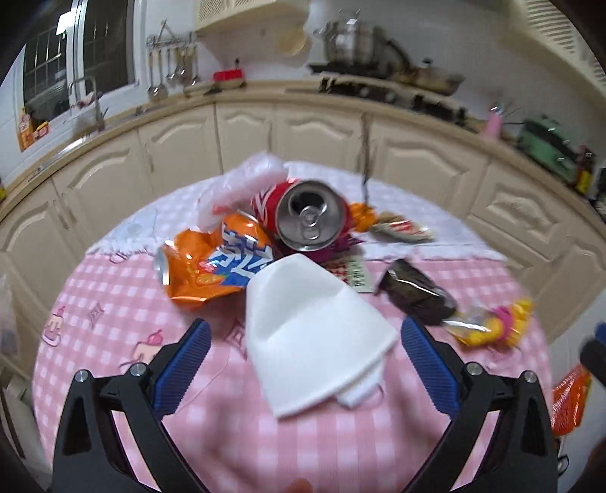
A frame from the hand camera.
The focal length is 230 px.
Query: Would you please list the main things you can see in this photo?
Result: There are crushed drink cans, a folded white napkin, wrappers and a clear plastic bag on a covered table, with cabinets, a stove, pots and a sink behind.
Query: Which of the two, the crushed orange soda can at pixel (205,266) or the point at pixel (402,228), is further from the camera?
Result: The point at pixel (402,228), I'd say.
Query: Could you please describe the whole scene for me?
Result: A gripper with two blue-padded fingers reaches over a kitchen table covered with a pink checked cloth. Crushed cans, a white napkin and assorted wrappers are piled on it. Behind the table, a counter with cream cabinets holds a stove, cookware and a sink by a window.
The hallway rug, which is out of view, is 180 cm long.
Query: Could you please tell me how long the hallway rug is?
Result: 180 cm.
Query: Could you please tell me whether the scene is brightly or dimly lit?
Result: Fairly brightly lit.
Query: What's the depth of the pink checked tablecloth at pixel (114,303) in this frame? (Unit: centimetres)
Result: The camera is 16.8 cm from the pink checked tablecloth at pixel (114,303).
